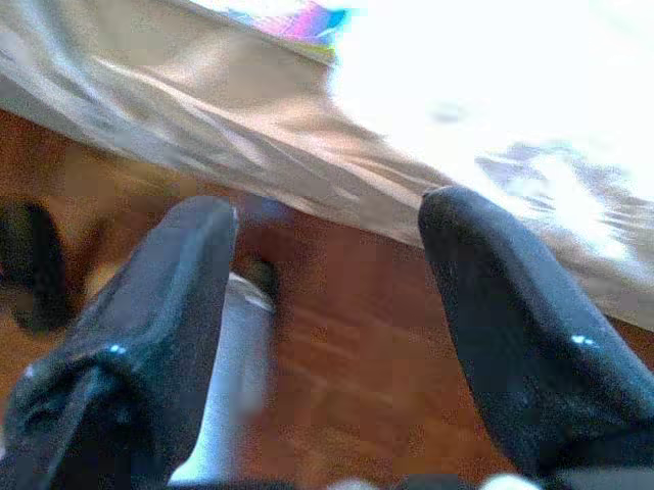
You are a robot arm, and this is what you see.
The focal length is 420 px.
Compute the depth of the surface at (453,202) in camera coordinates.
The depth is 8.7 centimeters.
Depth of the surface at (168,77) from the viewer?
That's 23.7 centimeters.
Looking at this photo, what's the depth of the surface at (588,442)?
I'd estimate 5.6 centimeters.
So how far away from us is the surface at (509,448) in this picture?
6.7 centimeters or so.
